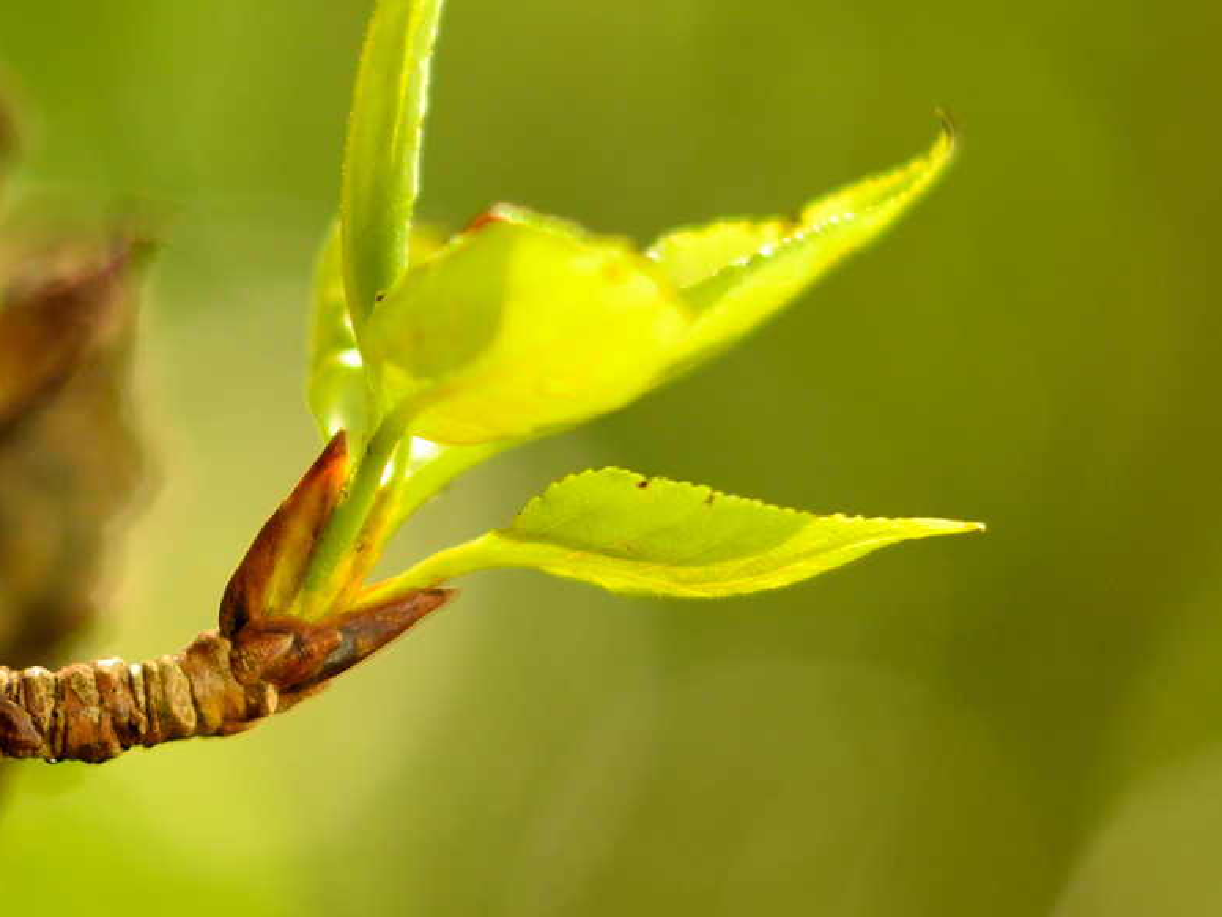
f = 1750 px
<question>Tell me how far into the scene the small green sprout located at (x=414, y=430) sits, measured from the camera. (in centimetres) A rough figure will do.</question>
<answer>Close to 7 cm.</answer>
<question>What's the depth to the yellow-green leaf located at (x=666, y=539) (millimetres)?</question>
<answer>About 78 mm from the camera.</answer>
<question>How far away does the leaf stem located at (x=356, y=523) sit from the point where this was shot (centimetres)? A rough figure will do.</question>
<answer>The camera is 8 cm from the leaf stem located at (x=356, y=523).</answer>
